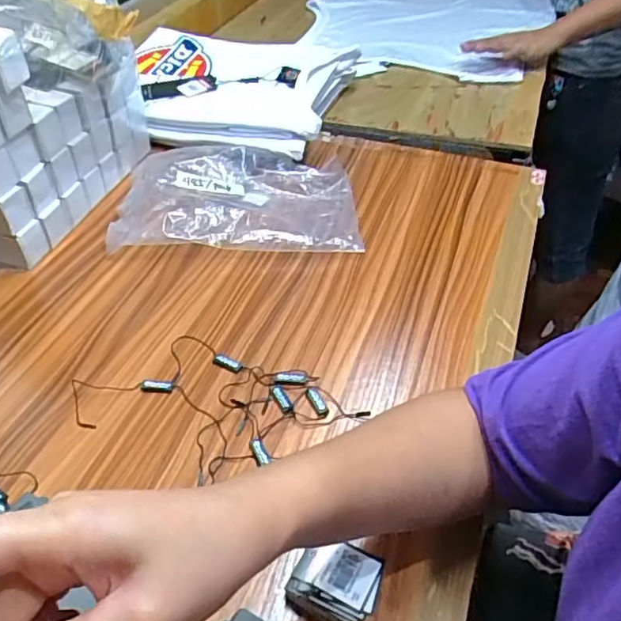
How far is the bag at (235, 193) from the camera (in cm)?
70.3
